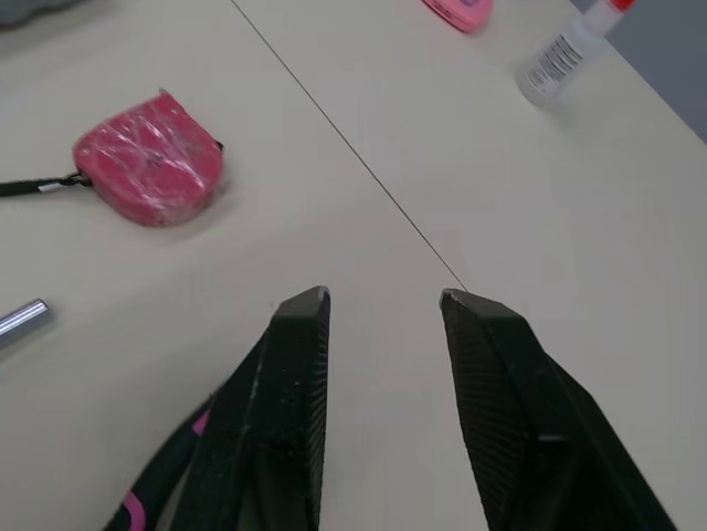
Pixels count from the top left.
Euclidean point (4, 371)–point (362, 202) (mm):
183
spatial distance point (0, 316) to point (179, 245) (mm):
71
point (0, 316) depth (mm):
160
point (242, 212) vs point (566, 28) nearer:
point (242, 212)
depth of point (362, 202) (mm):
255
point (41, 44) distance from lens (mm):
216
